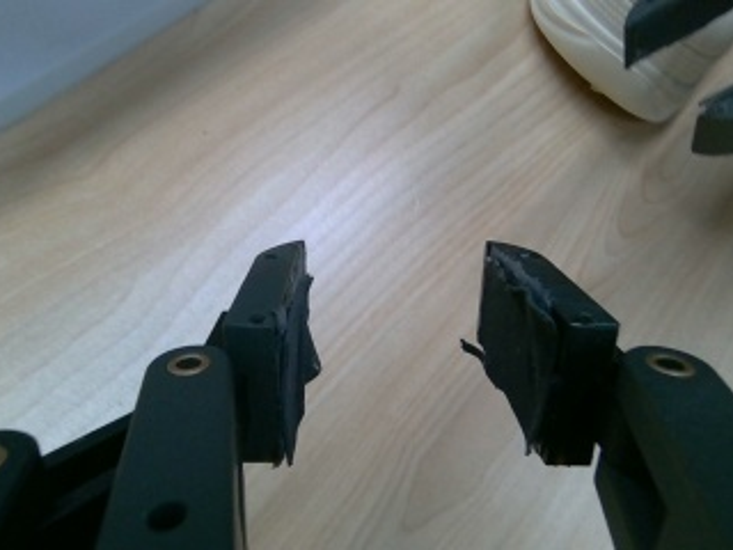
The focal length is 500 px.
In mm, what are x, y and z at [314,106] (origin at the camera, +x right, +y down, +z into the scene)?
(-24, -78, 229)

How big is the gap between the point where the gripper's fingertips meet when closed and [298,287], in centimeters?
2.3

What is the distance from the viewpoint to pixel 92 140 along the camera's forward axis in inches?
7.64

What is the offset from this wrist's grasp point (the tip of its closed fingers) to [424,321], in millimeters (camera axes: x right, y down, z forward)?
(18, 17, 92)

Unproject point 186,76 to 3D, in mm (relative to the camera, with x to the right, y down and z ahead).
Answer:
(-80, -88, 217)

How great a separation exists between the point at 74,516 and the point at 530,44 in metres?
0.30

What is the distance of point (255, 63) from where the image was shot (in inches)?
9.04

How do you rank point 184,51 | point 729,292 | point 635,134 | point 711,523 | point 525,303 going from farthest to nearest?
point 635,134
point 729,292
point 184,51
point 525,303
point 711,523

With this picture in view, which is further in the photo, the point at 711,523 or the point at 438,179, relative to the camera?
the point at 438,179

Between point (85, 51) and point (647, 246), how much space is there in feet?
0.89

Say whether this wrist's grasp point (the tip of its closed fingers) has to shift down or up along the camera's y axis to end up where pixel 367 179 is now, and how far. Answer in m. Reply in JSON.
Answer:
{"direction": "up", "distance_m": 0.044}

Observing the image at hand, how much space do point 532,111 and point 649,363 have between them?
222 millimetres

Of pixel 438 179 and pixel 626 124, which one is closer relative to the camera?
pixel 438 179

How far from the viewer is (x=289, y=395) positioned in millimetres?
84

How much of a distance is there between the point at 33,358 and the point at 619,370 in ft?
0.56

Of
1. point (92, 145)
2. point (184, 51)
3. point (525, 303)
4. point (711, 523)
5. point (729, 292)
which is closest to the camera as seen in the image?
point (711, 523)

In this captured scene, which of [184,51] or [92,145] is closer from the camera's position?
[92,145]

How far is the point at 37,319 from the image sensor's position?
165 mm

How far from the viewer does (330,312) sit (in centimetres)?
19.5

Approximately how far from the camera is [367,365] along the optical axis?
0.626 feet

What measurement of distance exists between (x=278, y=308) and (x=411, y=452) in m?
0.12

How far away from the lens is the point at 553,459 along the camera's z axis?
0.08 meters

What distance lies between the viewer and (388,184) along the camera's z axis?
22.4 cm

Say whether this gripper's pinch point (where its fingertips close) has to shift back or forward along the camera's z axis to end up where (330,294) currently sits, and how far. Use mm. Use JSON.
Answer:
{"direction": "forward", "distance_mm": 85}

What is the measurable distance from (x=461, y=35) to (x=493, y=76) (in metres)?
0.03

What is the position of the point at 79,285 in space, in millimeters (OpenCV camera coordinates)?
(-103, 4, 173)

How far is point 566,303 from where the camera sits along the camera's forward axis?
0.262ft
